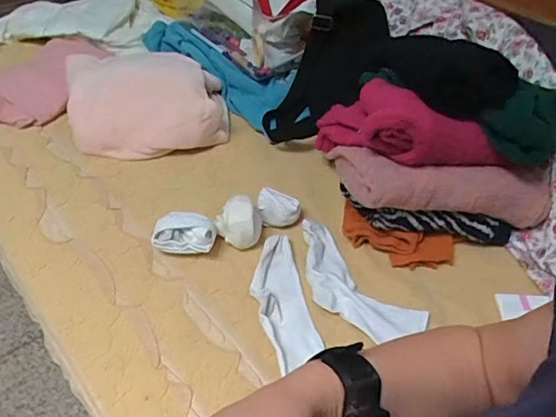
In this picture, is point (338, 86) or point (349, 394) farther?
point (338, 86)

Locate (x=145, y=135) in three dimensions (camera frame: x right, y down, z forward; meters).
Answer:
(-0.248, -0.137, 0.860)

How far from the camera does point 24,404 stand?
946 millimetres

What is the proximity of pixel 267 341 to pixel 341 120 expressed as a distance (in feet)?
1.261

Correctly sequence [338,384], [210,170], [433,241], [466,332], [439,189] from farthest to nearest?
[210,170] > [433,241] > [439,189] > [466,332] > [338,384]

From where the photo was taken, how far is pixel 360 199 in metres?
0.684

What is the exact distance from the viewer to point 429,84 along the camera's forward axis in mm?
649

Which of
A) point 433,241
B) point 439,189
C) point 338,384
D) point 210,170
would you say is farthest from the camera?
point 210,170

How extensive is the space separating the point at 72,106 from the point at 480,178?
734mm

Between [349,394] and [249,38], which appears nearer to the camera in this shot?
[349,394]

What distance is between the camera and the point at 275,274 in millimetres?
692

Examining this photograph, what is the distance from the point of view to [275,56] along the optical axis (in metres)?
0.977

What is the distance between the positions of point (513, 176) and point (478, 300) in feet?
0.651

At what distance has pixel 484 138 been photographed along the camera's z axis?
2.178ft

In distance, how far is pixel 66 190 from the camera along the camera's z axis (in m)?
0.804

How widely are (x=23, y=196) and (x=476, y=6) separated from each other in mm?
857

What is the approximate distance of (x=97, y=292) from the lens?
66.6 centimetres

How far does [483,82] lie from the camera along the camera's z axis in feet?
2.109

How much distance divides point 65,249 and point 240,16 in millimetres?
581

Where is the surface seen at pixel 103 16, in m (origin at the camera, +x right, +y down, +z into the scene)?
(-0.443, -0.487, 1.164)

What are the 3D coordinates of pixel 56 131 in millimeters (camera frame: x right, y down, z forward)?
(-435, -151, 899)

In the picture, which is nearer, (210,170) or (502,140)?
(502,140)

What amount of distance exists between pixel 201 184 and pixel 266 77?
0.275 meters
